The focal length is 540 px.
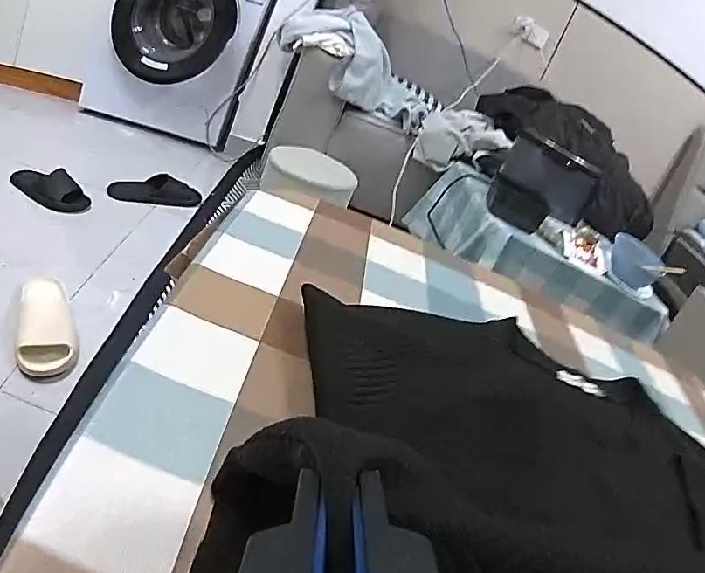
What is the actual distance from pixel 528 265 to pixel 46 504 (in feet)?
4.03

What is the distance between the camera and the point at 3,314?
98.9cm

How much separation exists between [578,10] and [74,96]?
251.0 cm

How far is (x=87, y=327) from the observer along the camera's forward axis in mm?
1066

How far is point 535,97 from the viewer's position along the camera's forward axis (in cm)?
221.0

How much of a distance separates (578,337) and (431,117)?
1355 millimetres

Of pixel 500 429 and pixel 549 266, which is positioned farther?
pixel 549 266

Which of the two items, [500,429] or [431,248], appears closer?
[500,429]

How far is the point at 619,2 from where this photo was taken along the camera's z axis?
7.704ft

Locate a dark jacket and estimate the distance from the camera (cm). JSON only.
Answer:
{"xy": [571, 121], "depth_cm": 200.8}

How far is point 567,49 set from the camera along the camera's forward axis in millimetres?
2475

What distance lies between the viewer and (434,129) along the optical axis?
178.7 centimetres

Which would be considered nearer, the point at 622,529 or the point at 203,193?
the point at 622,529

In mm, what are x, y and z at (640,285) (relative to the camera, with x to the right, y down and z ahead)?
(801, -21, 1341)

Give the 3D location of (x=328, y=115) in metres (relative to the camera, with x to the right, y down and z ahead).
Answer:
(-0.083, -0.603, 1.822)

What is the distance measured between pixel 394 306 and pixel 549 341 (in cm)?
20.3

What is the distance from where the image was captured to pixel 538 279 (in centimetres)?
128.6

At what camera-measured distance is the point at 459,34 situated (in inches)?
95.84
